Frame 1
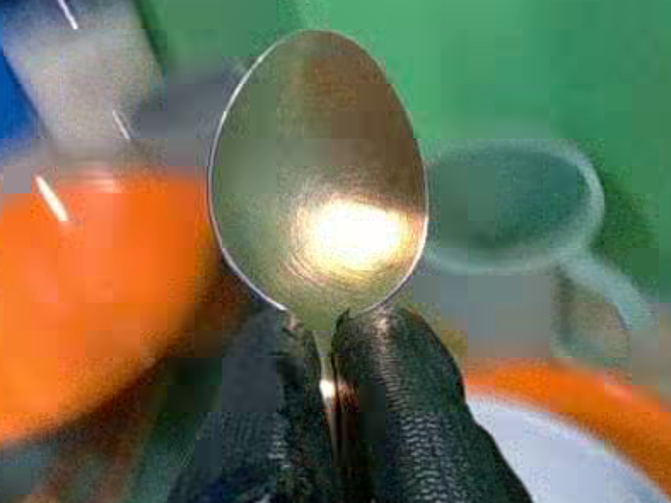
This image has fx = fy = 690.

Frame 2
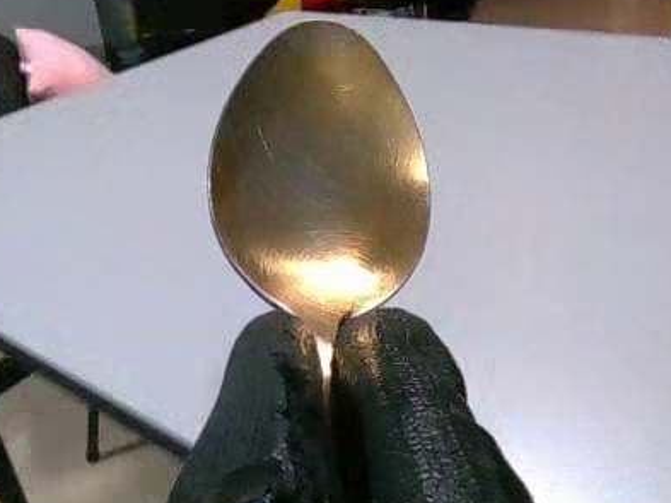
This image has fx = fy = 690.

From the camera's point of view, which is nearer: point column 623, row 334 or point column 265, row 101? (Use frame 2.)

That's point column 265, row 101.

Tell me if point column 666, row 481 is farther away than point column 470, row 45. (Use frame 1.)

No

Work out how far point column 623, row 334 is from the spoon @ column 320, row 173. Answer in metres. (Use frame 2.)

0.241m or so.

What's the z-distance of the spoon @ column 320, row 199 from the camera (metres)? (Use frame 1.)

The depth is 0.124m.

